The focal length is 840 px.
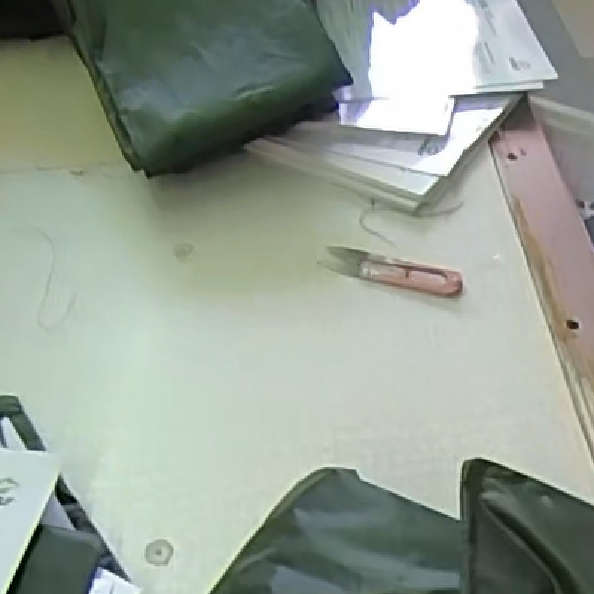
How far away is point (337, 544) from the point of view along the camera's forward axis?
1.132ft

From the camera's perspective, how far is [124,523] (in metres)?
0.468

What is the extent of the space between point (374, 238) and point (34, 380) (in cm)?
24.8

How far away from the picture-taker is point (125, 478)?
1.605 feet

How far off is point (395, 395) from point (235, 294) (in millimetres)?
145

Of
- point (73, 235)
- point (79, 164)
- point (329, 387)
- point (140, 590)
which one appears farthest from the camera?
point (79, 164)

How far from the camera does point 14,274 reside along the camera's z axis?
0.617m

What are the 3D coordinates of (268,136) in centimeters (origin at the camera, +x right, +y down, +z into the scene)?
(-2.3, -13.0, 67.4)

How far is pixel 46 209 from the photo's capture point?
0.658 metres

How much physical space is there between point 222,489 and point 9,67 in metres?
0.515

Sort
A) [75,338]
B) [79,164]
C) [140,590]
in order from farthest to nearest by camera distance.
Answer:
1. [79,164]
2. [75,338]
3. [140,590]

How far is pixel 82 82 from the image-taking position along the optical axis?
743mm

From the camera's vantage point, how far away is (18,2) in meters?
0.788

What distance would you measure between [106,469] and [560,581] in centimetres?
29.0

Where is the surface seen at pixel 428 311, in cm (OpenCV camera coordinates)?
(8.7, 1.0, 55.2)

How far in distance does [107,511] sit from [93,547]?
1.12 inches

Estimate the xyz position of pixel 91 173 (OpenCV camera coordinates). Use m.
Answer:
(-0.165, -0.100, 0.680)

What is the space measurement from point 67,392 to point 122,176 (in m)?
0.205

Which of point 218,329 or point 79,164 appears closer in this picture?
point 218,329

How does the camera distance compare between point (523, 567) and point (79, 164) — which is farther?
point (79, 164)

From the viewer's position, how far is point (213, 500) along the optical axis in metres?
0.473

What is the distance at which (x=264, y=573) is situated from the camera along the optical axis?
34.7cm

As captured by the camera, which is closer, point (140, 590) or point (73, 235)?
point (140, 590)
